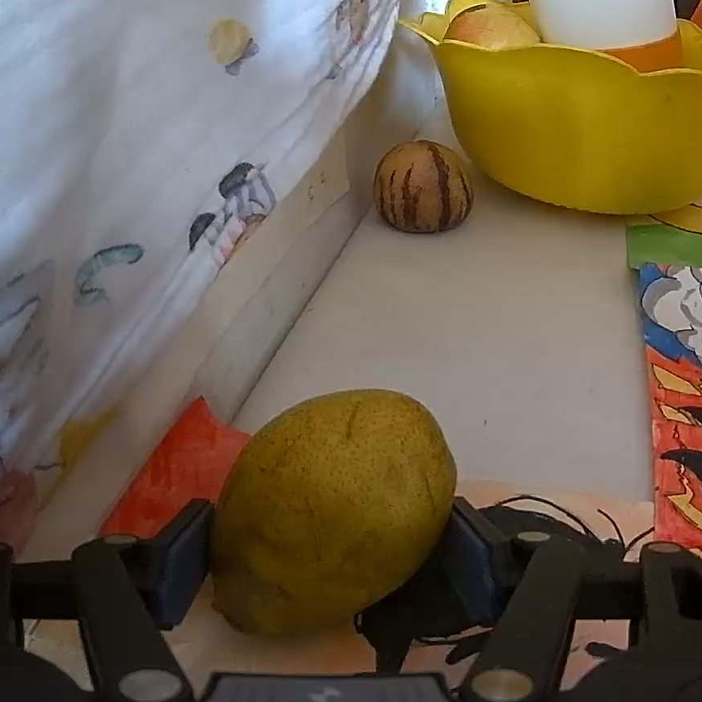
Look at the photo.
How far should the jaws open to grab the small brown fruit @ (422, 183)? I need it in metres. Answer: 0.049 m
Camera distance of the small brown fruit @ (422, 183)? I need it in metres. Answer: 0.282 m
